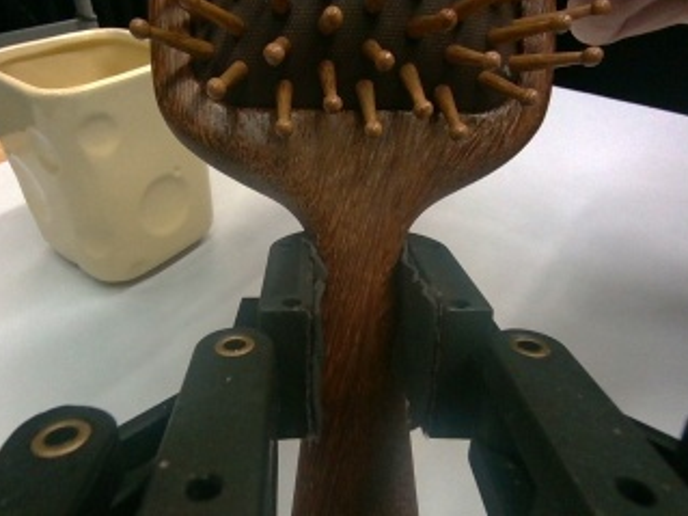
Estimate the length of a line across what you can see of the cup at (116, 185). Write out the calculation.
True size ~ 12.8 cm
Opposite edges: (50, 40), (153, 266)
Size in the image = sqrt((153 - 50)**2 + (266 - 40)**2) = 248 px
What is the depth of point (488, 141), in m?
0.083
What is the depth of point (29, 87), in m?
0.191
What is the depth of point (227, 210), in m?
0.320
